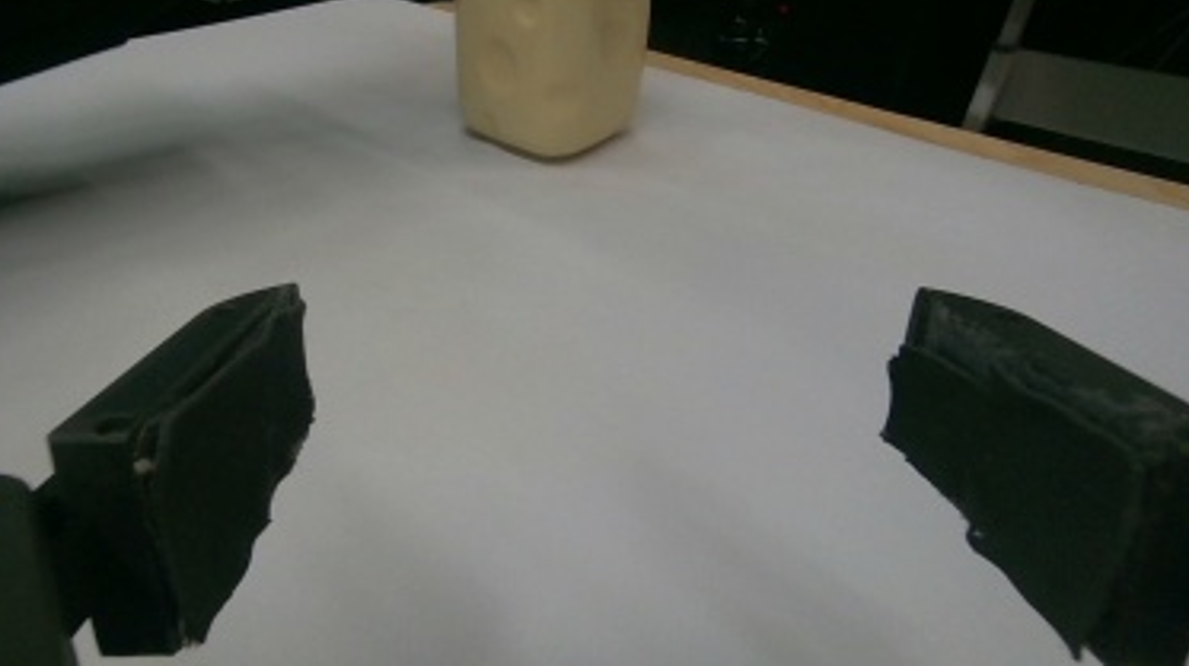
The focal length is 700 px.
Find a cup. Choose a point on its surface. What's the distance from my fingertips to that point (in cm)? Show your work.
Where the fingertips would meet: pixel (582, 323), depth ~ 11.2 cm
Cup: pixel (556, 33), depth ~ 32.7 cm
Forward = object depth - fingertip depth = 32.7 - 11.2 = 21.5 cm
Right of the fingertips ~ 0.4 cm
Down from the fingertips ~ -12.4 cm
Total distance = sqrt(forward**2 + right**2 + down**2) = sqrt(21.5**2 + 0.4**2 + (-12.4)**2) = 24.8 cm
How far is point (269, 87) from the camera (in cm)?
45.8
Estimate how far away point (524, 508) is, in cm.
18.8
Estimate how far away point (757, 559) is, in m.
0.176
